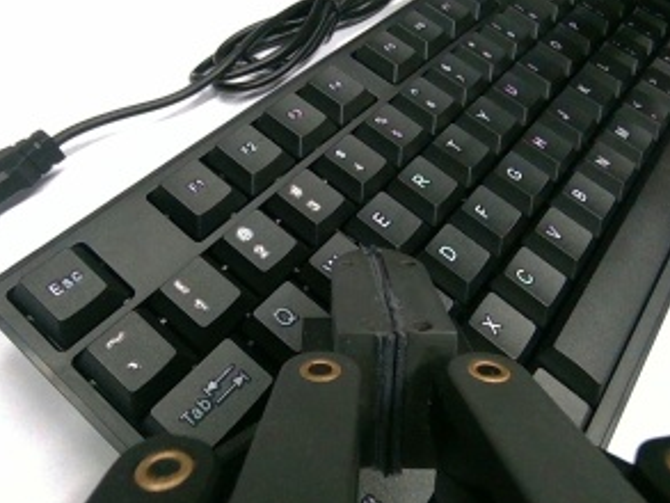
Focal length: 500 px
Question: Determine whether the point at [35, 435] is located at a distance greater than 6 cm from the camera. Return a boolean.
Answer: True

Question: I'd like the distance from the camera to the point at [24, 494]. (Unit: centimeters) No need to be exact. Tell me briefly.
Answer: The distance from the camera to the point at [24, 494] is 10 cm.

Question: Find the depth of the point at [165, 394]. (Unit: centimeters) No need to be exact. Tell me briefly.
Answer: The range from the camera to the point at [165, 394] is 10 cm.

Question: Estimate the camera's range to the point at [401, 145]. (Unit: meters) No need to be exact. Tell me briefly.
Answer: The point at [401, 145] has a depth from the camera of 0.14 m.

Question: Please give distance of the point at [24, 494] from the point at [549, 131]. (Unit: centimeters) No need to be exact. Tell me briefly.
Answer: The point at [549, 131] lies at a distance from the point at [24, 494] of about 17 cm.

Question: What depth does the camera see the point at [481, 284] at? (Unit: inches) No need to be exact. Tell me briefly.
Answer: From the lens, the point at [481, 284] is about 5 in away.

